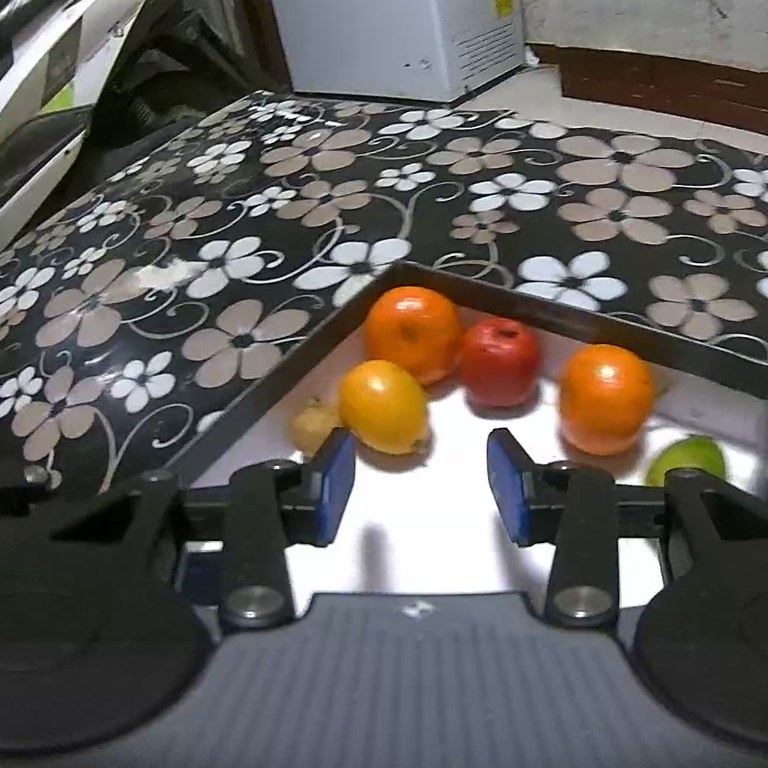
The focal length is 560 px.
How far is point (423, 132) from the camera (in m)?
0.48
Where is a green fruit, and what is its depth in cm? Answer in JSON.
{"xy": [697, 451], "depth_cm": 16.3}
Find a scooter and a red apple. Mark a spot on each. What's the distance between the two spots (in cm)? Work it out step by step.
Scooter: at (87, 57), depth ≈ 88.4 cm
Red apple: at (501, 353), depth ≈ 21.2 cm
Gap in the image plane ≈ 85.5 cm
Depth gap = 88.4 − 21.2 = 67.2 cm
Straight-line distance = √(gap in the image plane² + depth gap²) = √(85.5² + 67.2²) = 108.7 cm
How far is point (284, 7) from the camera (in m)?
1.95
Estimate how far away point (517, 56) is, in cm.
203.4
